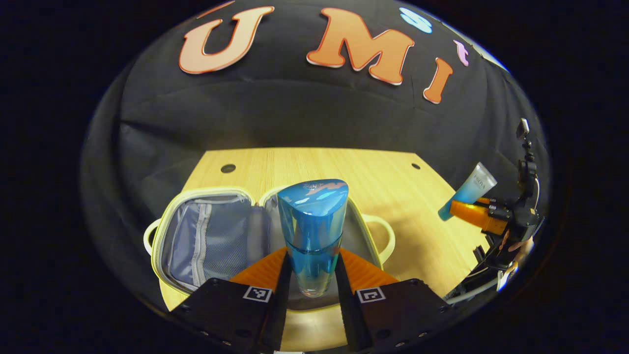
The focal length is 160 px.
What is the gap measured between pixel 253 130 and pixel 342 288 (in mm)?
620

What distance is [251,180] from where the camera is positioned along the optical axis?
1.657 feet

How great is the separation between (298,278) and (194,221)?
1.070ft

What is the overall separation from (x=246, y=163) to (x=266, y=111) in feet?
0.797

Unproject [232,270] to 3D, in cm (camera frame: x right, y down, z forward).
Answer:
(-15.3, 19.3, 22.0)

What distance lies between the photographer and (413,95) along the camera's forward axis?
497mm

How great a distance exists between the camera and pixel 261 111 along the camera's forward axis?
496mm

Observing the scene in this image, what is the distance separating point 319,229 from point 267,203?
0.303 m

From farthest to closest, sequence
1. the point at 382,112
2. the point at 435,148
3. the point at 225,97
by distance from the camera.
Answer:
1. the point at 435,148
2. the point at 382,112
3. the point at 225,97

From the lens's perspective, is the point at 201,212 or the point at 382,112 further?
the point at 382,112

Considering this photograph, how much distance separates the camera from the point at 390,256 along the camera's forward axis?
32.4cm

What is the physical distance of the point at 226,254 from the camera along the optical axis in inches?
9.68

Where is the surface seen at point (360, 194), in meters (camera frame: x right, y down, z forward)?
(0.159, 0.055, 0.510)

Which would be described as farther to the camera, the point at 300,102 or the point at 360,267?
the point at 300,102

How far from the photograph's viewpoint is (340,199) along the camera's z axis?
8.3cm

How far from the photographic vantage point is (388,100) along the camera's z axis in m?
0.516

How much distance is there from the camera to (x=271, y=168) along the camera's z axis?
57.2cm

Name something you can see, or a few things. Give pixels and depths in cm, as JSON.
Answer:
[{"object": "counter", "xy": [344, 164], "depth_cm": 65.7}, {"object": "blue bottle", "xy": [312, 231], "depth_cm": 7.9}, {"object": "open suitcase", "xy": [211, 241], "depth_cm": 26.2}]
